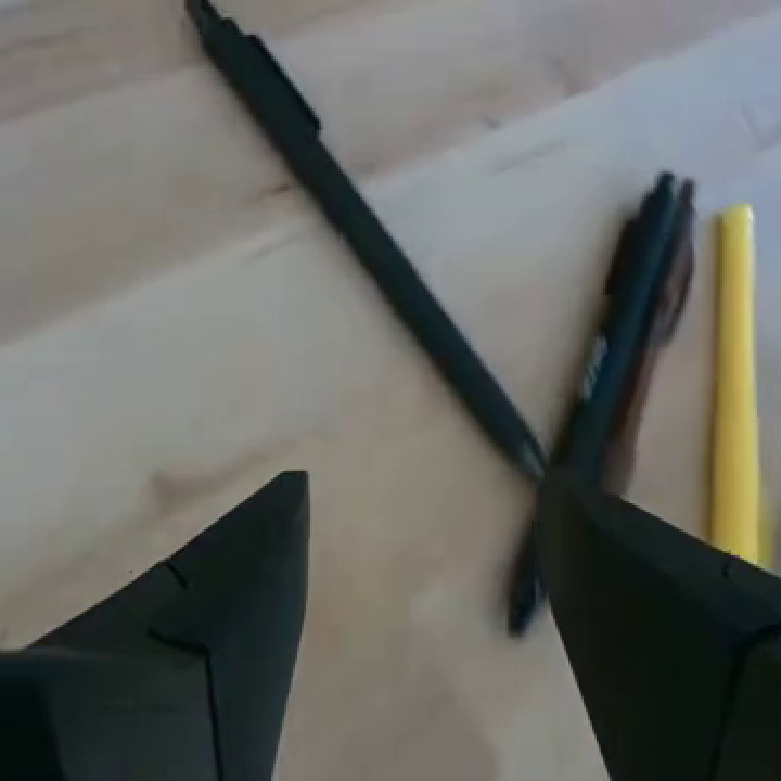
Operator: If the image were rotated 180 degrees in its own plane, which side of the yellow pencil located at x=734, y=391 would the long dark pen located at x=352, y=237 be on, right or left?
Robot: right
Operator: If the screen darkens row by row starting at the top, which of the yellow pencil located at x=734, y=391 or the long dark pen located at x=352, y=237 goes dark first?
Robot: the long dark pen
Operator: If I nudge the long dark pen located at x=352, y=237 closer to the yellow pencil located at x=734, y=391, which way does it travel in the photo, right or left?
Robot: right
